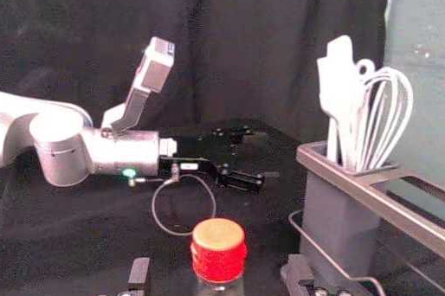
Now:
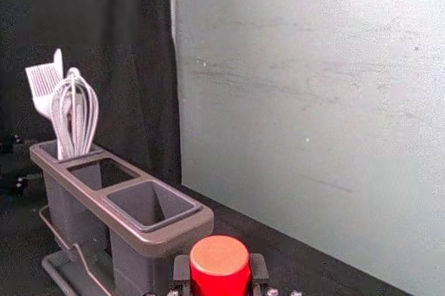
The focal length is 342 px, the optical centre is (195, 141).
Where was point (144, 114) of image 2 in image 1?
hidden
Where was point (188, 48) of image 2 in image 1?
[405, 34]
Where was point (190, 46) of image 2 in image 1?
[409, 32]
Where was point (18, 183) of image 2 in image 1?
[258, 180]
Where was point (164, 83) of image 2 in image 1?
hidden
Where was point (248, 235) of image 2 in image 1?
out of view
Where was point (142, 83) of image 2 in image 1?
hidden
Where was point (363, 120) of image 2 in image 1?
out of view
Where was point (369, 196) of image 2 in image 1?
out of view
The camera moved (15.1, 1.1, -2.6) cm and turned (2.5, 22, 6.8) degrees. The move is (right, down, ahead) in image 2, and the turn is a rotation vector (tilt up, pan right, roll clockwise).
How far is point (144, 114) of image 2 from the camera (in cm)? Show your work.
Same point in image 1: hidden, so can't triangulate
Depth by eye ≈ 104.4 cm
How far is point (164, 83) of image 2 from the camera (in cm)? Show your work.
Same point in image 1: hidden, so can't triangulate
Depth by eye ≈ 99.8 cm
